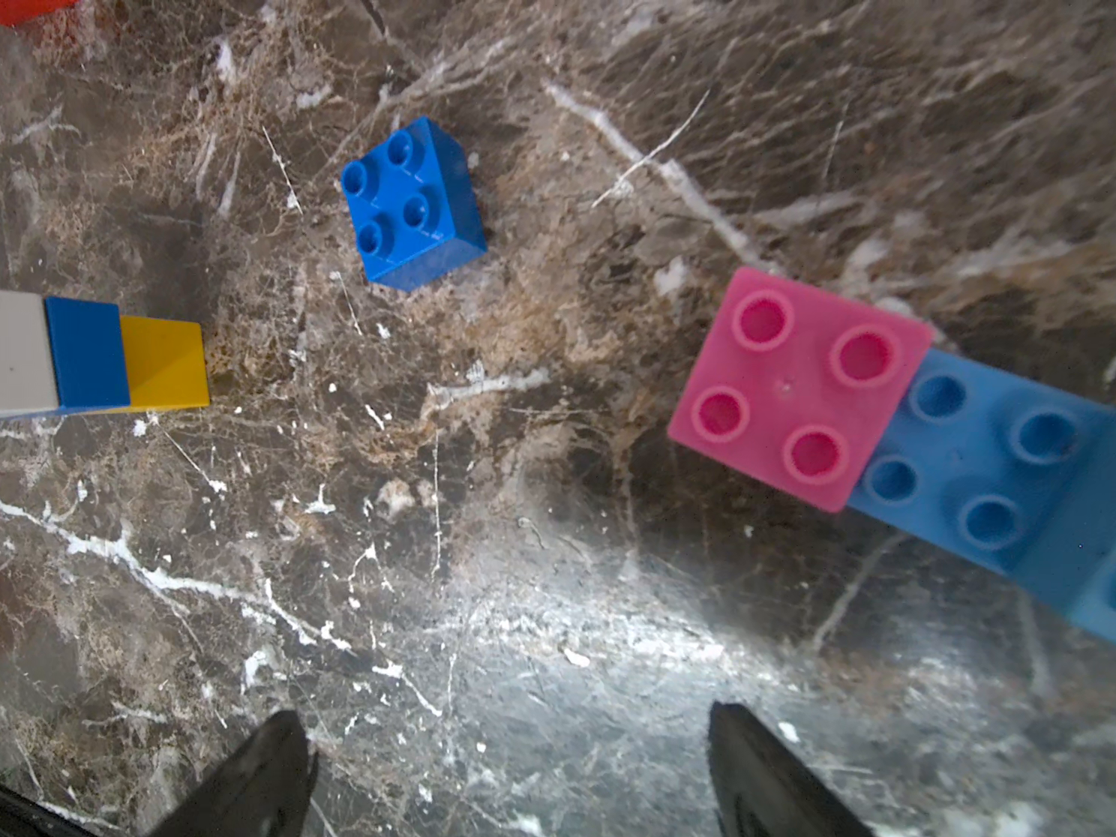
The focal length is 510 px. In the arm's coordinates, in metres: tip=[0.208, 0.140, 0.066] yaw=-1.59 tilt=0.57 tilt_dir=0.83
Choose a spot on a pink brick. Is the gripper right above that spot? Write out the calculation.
Pink brick: at (794, 390)
Spot straight below the gripper: (598, 613)
Error right in the picture ≈ 0.044 m
Error up in the picture ≈ 0.061 m
Picture right, in the arm's axes = (cos(yaw), sin(yaw)) = (cos(-1.59), sin(-1.59)) = (-0.019, -1.000)
Picture up, in the arm's axes = (-sin(yaw), cos(yaw)) = (1.000, -0.019)
Move = error right * picture right + error up * picture up = 0.044 * (-0.019, -1.000) + 0.061 * (1.000, -0.019) = (0.060, -0.045) m
Target = tip + move = (0.208, 0.140) + (0.060, -0.045) = (0.268, 0.095) m
Distance to move = sqrt(0.060^2 + (-0.045)^2) = 0.075 m
Lined up (within 0.02 m)? 0.075 >= 0.02, so no
